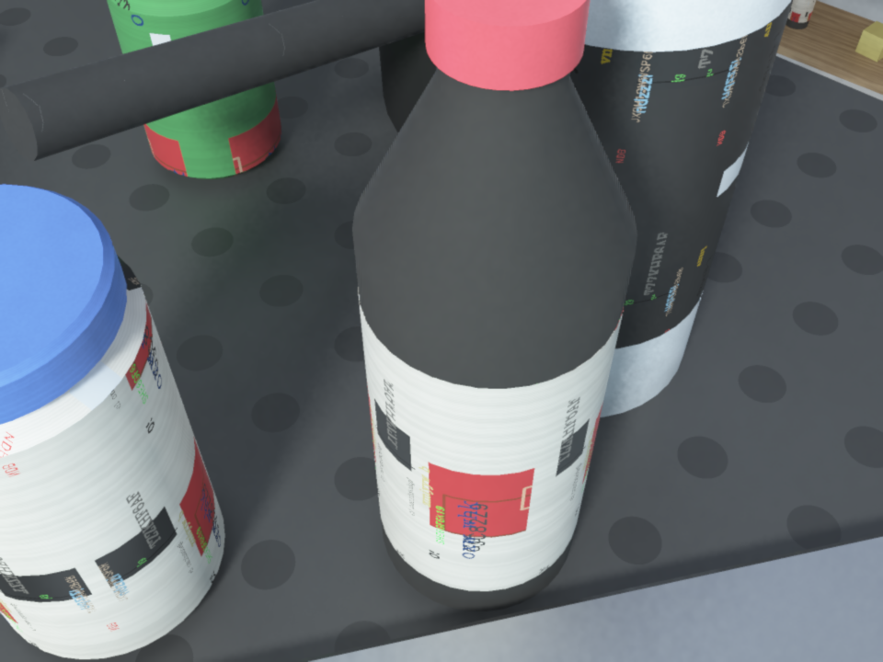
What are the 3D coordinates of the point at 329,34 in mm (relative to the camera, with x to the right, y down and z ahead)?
(-39, -103, 335)

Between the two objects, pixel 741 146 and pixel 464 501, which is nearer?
pixel 464 501

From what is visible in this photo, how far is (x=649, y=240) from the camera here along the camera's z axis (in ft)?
0.927

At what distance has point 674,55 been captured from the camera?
0.766ft

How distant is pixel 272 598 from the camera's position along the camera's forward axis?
30.7 centimetres

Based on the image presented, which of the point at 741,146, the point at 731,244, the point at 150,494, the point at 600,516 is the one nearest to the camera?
the point at 150,494

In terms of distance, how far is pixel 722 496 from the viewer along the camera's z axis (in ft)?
1.083

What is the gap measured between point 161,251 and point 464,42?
268 mm

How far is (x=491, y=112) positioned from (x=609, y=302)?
52mm

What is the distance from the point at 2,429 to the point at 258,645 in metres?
0.124

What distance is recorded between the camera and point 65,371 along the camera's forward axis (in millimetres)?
205

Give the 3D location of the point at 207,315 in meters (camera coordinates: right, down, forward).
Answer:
(-0.093, -0.006, 0.383)

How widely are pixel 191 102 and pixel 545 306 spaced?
0.539 feet

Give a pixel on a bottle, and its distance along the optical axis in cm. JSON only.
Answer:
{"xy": [490, 303], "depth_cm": 19.5}

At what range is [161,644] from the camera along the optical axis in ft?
0.974

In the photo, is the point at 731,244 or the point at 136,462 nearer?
the point at 136,462

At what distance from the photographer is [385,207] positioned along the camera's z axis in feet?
0.663

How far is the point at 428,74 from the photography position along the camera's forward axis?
404 mm
